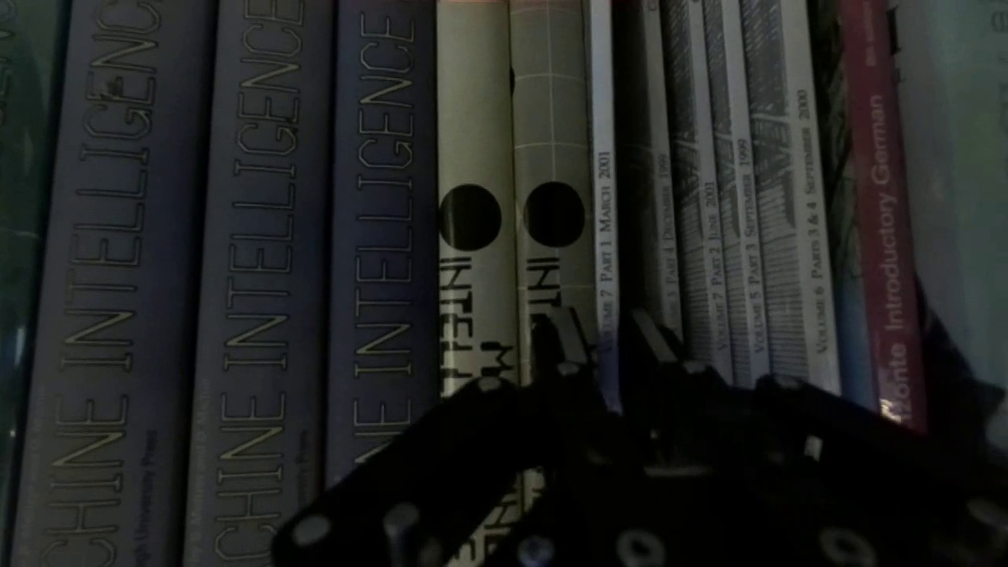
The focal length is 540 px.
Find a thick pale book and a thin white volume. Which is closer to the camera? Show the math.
Thick pale book: at (477, 262), depth ≈ 18.7 cm
Thin white volume: at (607, 296), depth ≈ 15.8 cm
Depths: 15.8 < 18.7
Closer: thin white volume
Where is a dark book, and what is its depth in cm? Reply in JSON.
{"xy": [103, 467], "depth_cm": 15.9}
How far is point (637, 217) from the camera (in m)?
0.18
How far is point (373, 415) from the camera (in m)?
0.18
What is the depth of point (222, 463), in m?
0.17
